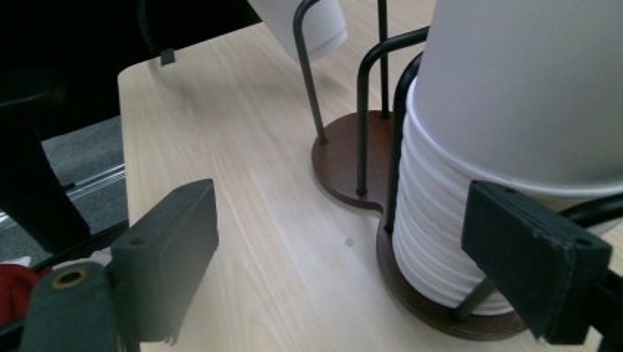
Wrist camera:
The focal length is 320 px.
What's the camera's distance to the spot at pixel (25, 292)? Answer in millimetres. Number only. 284
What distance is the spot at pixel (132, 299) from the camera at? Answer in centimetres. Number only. 6.4
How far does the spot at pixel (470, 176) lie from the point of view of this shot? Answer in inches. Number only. 3.9
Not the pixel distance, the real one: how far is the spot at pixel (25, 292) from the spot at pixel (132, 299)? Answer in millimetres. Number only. 321
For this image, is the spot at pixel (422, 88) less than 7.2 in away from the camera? Yes
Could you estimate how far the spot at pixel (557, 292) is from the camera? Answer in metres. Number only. 0.064
